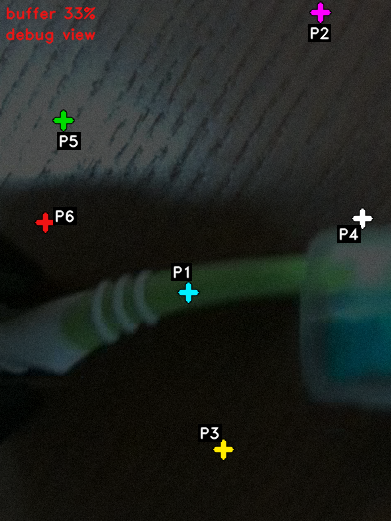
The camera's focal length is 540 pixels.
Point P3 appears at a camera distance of 0.09 m.
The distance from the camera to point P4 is 0.09 m.
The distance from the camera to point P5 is 0.10 m.
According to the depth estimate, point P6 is 0.10 m from the camera.
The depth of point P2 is 0.09 m.
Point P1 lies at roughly 0.09 m from the camera.
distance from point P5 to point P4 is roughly 0.06 m
